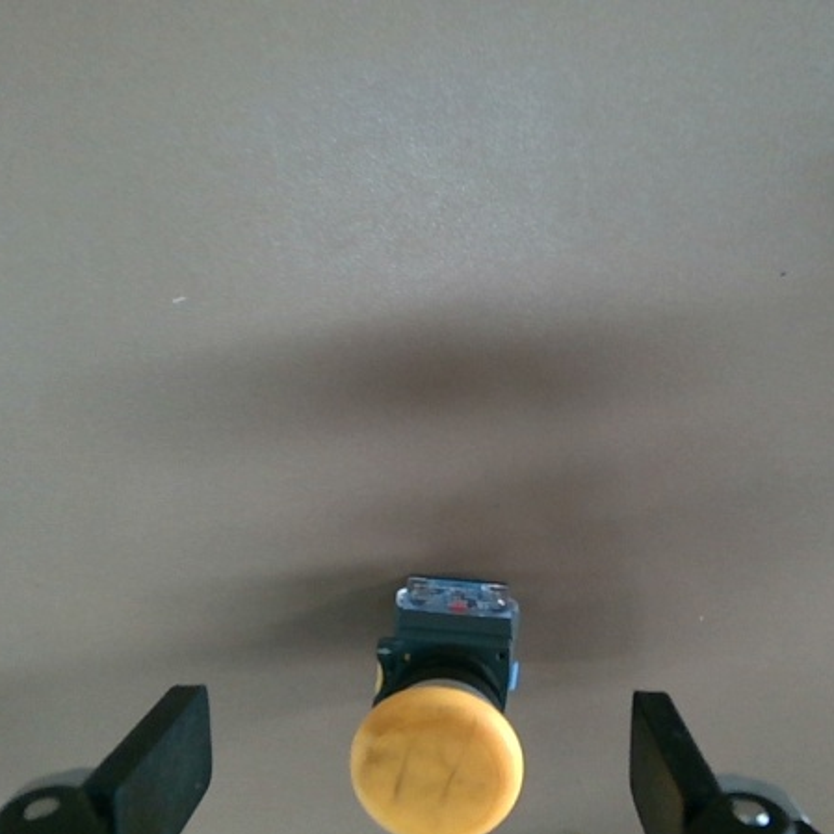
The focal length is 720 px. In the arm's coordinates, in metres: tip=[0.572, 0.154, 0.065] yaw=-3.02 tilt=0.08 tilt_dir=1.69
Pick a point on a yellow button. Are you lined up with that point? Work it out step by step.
Yellow button: pixel (437, 766)
Going straight down, the gripper lands at: (427, 710)
Error right in the picture ≈ 0.002 m
Error up in the picture ≈ -0.008 m
Picture right, in the arm's axes = (cos(yaw), sin(yaw)) = (cos(-3.02), sin(-3.02)) = (-0.993, -0.121)
Picture up, in the arm's axes = (-sin(yaw), cos(yaw)) = (0.121, -0.993)
Move = error right × picture right + error up × picture up = 0.002 × (-0.993, -0.121) + (-0.008) × (0.121, -0.993) = (-0.003, 0.008) m
Goal = tip + move = (0.572, 0.154) + (-0.003, 0.008) = (0.569, 0.162) m
Distance to move = √((-0.003)² + 0.008²) = 0.009 m
Lined up (within 0.02 m)? 0.009 < 0.02, so yes
